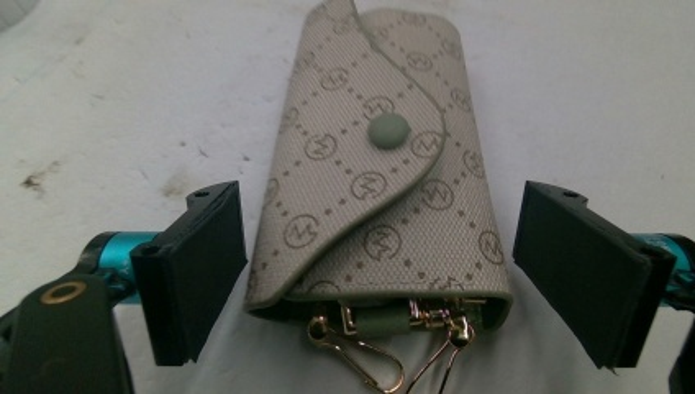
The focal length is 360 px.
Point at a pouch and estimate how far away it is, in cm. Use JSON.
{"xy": [381, 173], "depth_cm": 8.5}
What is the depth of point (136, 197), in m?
0.120
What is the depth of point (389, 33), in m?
0.118
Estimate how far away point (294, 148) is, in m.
0.095
